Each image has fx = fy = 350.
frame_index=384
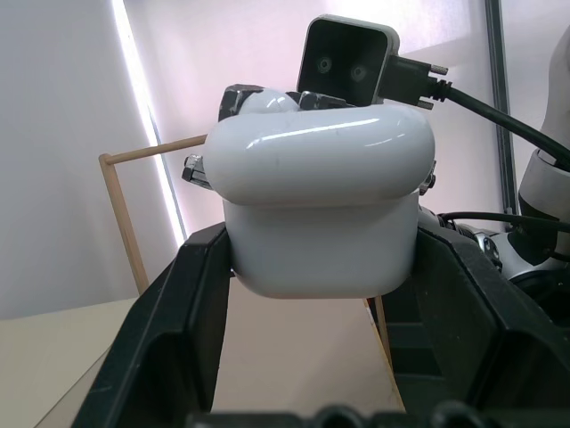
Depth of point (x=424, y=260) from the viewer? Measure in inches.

~3.5 inches.

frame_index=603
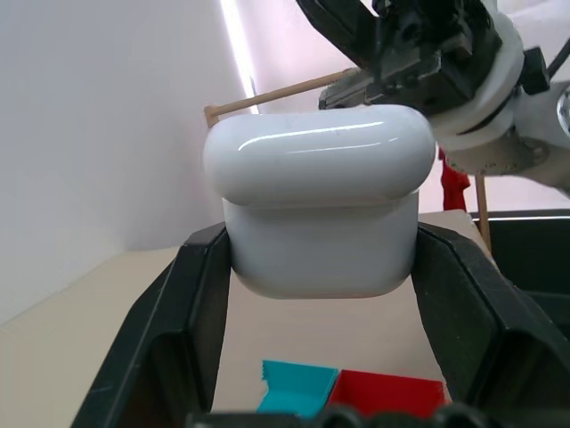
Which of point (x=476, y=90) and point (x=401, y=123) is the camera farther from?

Point (x=476, y=90).

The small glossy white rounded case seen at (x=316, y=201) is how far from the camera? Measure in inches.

~3.1 inches.

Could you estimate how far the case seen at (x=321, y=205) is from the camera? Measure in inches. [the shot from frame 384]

~3.2 inches.

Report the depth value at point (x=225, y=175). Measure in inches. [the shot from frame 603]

~3.0 inches.

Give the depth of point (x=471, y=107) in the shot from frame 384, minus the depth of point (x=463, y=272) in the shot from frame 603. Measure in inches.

4.3 inches.

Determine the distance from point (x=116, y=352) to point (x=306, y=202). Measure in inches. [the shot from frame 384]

~1.9 inches.

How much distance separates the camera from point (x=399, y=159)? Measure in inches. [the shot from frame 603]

~2.9 inches.

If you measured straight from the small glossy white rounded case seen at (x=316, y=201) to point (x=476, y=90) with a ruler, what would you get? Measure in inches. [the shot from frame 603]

~5.1 inches.

